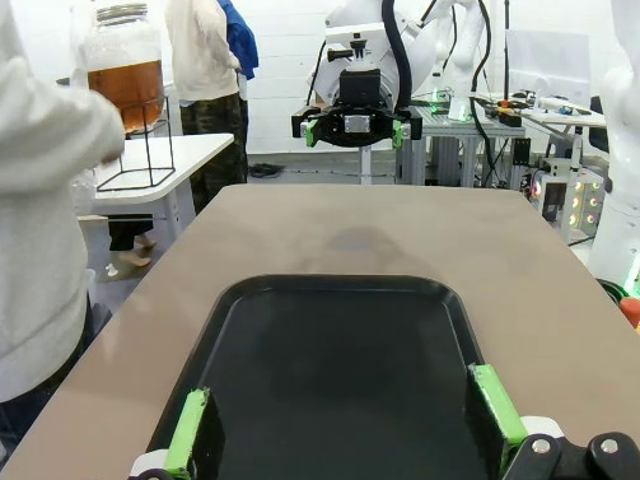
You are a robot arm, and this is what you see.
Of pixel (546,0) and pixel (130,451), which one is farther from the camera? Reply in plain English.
Pixel (546,0) is the farther one.

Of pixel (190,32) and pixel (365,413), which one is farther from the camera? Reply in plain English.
Pixel (190,32) is the farther one.

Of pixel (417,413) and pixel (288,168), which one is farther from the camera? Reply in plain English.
Pixel (288,168) is the farther one.

